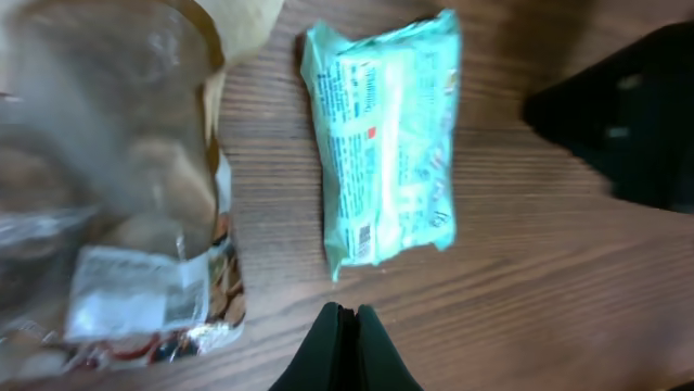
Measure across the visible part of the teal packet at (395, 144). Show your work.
True size ≈ 6.6 cm
Opposite edges: (320, 152), (453, 139)
Size in pixels = √((453 − 320)² + (152 − 139)²) = 134 px
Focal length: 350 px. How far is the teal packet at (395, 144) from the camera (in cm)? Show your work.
Distance = focal length × true size / size in pixels = 350 × 6.6 / 134 = 17.2 cm
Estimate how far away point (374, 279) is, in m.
0.216
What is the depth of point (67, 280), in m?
0.127
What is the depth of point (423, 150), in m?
0.168
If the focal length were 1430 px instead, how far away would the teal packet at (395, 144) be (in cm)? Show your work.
Distance = focal length × true size / size in pixels = 1430 × 6.6 / 134 = 70.4 cm
